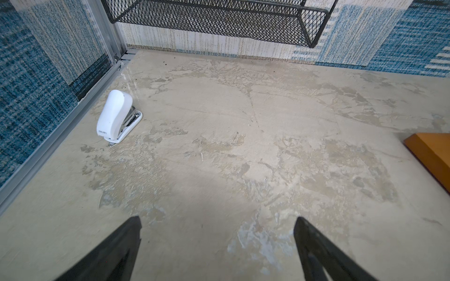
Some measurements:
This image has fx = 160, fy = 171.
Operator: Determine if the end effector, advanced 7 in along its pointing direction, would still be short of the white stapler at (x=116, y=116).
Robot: No
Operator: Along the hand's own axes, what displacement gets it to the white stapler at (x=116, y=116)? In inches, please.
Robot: It's 4.9 in to the left, 0.8 in up and 4.8 in forward in the gripper's frame.
